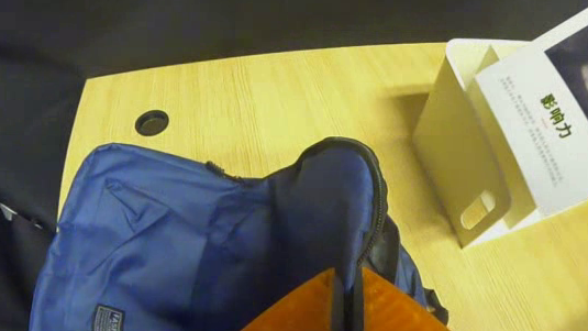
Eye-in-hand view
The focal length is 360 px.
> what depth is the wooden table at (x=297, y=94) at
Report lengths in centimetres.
58.5 centimetres
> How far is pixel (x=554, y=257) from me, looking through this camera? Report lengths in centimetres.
42.1 centimetres
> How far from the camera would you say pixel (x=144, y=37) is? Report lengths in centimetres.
51.5 centimetres
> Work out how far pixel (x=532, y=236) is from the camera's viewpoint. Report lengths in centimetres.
44.3 centimetres
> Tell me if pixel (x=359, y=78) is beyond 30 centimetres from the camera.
yes
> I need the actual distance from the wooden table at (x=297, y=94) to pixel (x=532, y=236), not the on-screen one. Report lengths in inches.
18.5 inches
